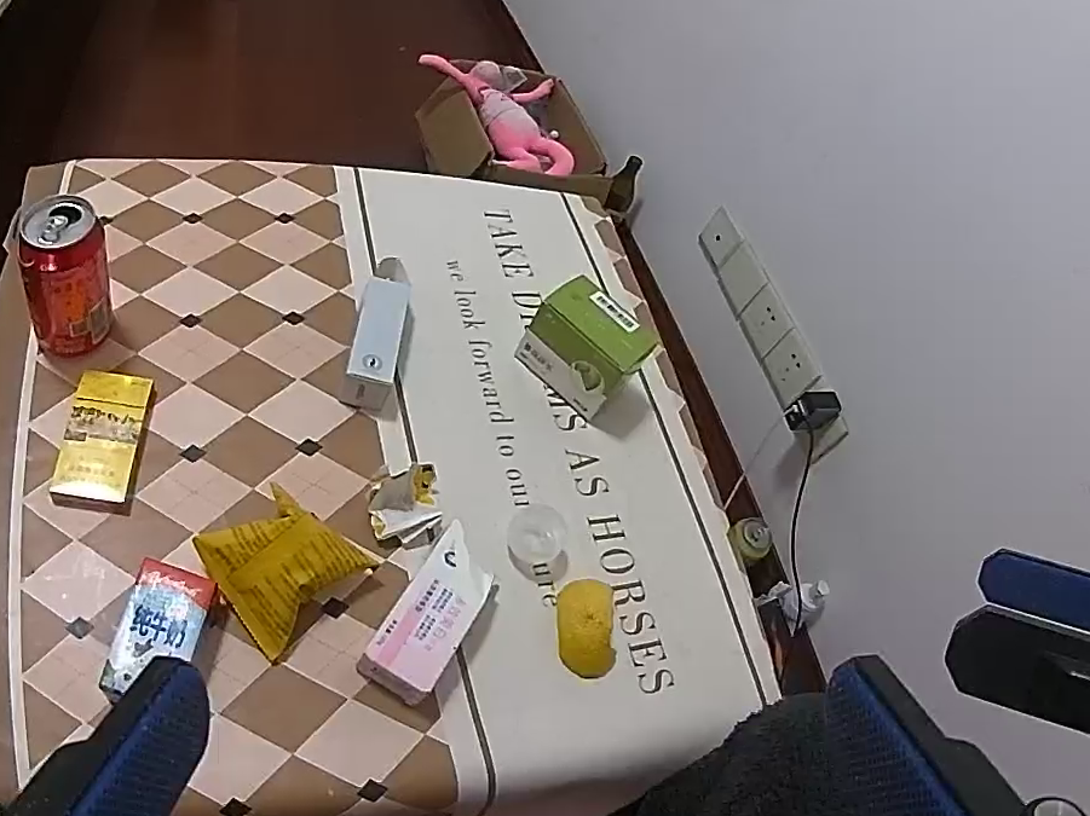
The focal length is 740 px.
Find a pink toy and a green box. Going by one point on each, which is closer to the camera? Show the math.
Pink toy: at (519, 144), depth ≈ 126.1 cm
Green box: at (580, 346), depth ≈ 56.2 cm
Comparison: 56.2 < 126.1
Closer: green box
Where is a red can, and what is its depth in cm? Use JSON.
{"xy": [62, 236], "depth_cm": 39.5}
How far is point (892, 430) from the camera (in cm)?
87.4
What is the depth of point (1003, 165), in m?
0.68
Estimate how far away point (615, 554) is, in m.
0.54
